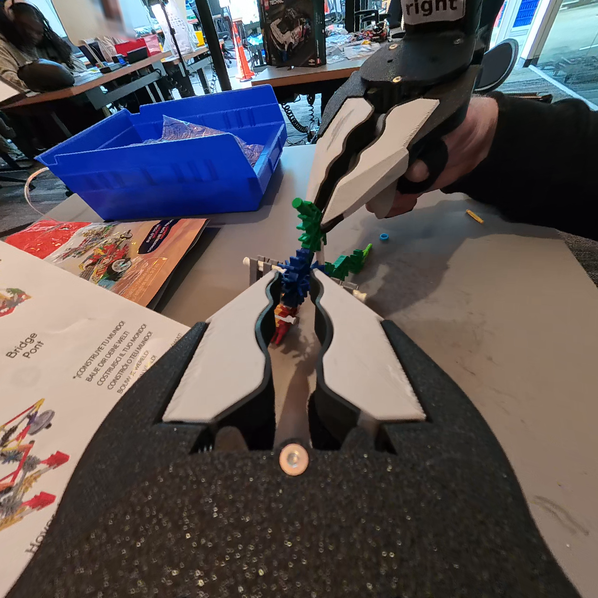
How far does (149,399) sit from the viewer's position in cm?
6.7

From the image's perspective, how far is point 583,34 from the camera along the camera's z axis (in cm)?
278.7

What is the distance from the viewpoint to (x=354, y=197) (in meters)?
0.150

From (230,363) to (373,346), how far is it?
1.84 inches

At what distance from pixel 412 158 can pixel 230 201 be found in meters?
0.260

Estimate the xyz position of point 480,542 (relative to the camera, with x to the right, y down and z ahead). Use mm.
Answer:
(30, 40, 41)

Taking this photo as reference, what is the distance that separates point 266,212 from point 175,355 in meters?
0.310

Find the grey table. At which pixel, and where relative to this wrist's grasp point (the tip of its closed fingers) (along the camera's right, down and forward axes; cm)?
(469, 323), offset (13.8, 3.6, 5.2)

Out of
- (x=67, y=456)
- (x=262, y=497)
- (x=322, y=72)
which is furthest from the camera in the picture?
(x=322, y=72)

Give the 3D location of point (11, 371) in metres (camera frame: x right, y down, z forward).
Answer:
(-0.099, 0.025, 0.087)

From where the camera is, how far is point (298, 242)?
30.1cm

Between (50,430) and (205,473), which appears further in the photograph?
(50,430)

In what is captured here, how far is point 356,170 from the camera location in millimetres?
149

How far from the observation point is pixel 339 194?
15.0 cm

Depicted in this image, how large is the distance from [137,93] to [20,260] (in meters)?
2.902

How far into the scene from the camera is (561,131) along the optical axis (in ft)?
0.693

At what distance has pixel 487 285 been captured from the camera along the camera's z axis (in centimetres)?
22.4

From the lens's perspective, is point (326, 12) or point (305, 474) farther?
point (326, 12)
